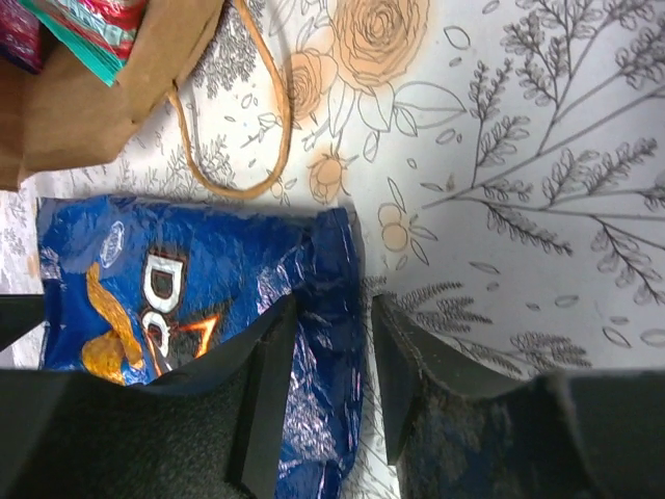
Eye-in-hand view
Operator: Please give distance of the surface at [403, 264] from the surface at [135, 197]. Roughly is fine.
Robot: About 8 inches.
Operator: How much distance separates the camera from the surface at [580, 204]? Roughly is fine.
Robot: About 4 inches.
Operator: Checking: how far is the surface at [232, 123] from my camera right now? Roughly is fine.
Robot: About 8 inches.
Operator: Tell me the distance from the camera to the surface at [403, 264]. Roughly is fine.
Robot: About 6 inches.
Operator: In this picture, how far from the camera is the surface at [447, 193]? Roughly is fine.
Robot: About 5 inches.
Operator: How far apart are the surface at [580, 204] and the surface at [407, 250] in real space, point to point? Roughly is fine.
Robot: About 2 inches.
Operator: How far off is the surface at [135, 197] from whoever took this picture? Roughly is fine.
Robot: About 10 inches.
